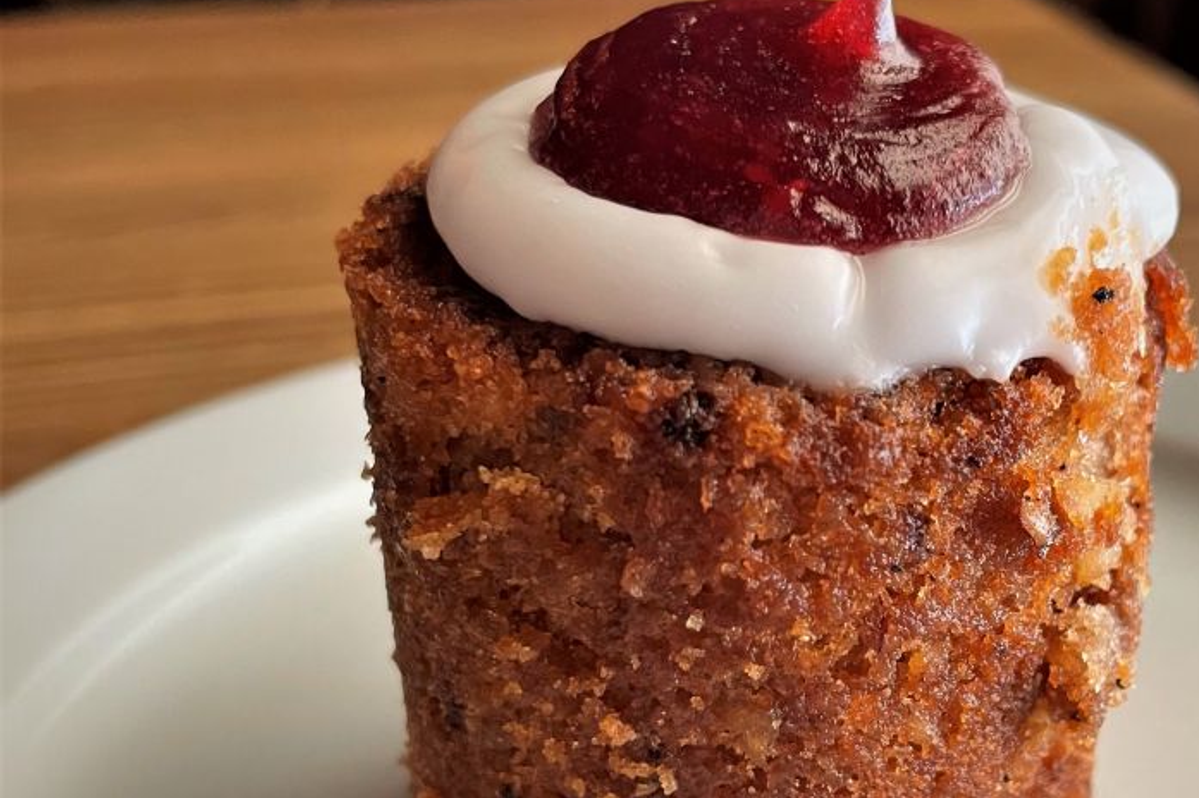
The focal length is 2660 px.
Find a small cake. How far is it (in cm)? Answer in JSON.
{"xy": [761, 527], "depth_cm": 17.9}
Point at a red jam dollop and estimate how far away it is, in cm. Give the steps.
Pixel: (788, 119)
Endpoints: (537, 109), (1026, 140)
Size in pixels = sqrt((1026 - 537)^2 + (140 - 109)^2) = 490 px
Physical size: about 3.4 cm
Distance from the camera = focal length * physical size / size in pixels = 2660 * 3.4 / 490 = 18.5 cm
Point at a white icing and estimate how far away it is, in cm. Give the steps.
Pixel: (788, 282)
Endpoints: (448, 246), (1139, 267)
Size in pixels = sqrt((1139 - 448)^2 + (267 - 246)^2) = 691 px
Physical size: about 4.6 cm
Distance from the camera = focal length * physical size / size in pixels = 2660 * 4.6 / 691 = 17.7 cm
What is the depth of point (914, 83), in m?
0.19
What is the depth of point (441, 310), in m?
0.18
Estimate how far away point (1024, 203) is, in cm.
18.3
